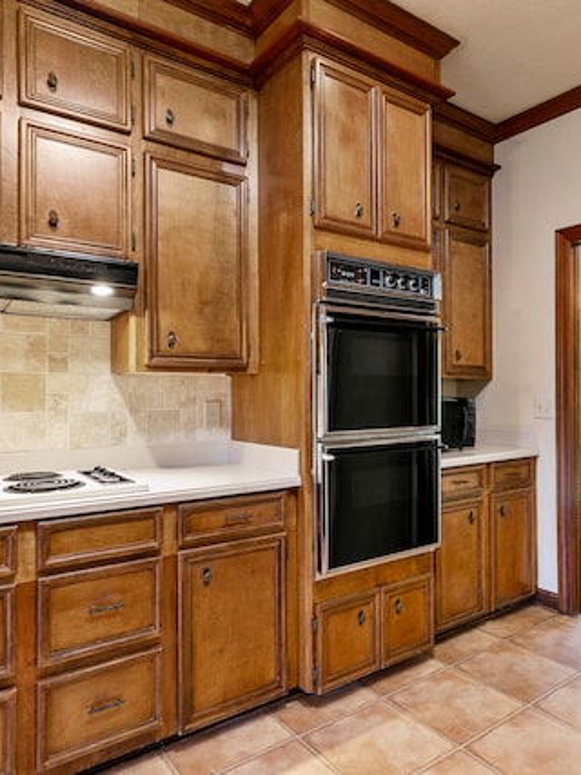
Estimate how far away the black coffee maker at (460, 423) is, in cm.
330.9
